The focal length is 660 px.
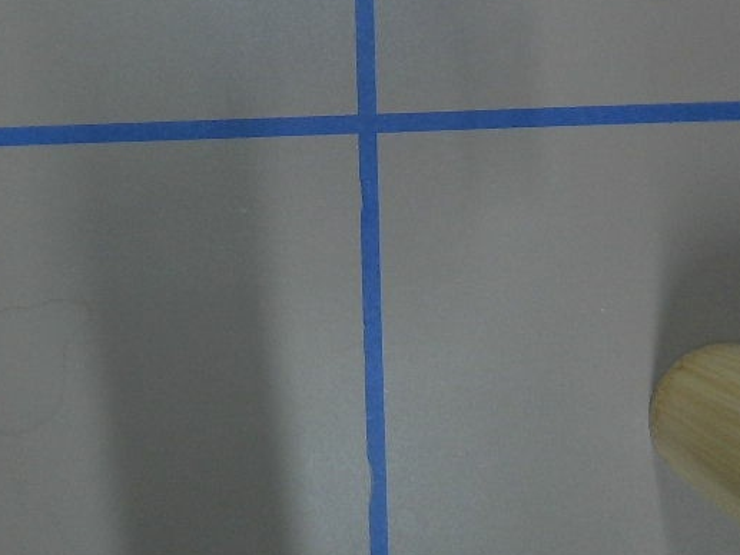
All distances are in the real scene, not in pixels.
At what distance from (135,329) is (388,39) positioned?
0.206 meters

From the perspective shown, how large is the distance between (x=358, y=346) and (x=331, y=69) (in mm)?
149

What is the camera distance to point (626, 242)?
355 mm

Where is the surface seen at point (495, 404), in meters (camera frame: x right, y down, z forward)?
(0.068, 0.068, 0.362)

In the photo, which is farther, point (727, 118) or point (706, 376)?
point (727, 118)

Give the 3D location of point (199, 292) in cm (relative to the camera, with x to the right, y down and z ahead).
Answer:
(-9.2, 0.8, 35.5)

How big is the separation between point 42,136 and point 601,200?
0.984 ft

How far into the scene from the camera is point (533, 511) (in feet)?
1.203

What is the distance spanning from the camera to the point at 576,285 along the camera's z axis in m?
0.357

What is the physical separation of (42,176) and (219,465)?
183 millimetres

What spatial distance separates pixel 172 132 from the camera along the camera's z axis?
347 mm

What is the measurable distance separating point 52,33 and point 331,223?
179mm

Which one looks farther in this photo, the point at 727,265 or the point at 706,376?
the point at 727,265

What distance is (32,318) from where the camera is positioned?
35.5cm

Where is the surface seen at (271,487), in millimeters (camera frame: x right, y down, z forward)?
(-54, 114, 364)

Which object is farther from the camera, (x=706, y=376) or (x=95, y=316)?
(x=95, y=316)

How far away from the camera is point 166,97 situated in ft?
1.133

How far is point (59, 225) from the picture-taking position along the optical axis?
0.351 m

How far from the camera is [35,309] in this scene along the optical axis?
13.97 inches

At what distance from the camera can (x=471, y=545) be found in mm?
368

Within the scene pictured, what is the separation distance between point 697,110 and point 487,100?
0.110 m
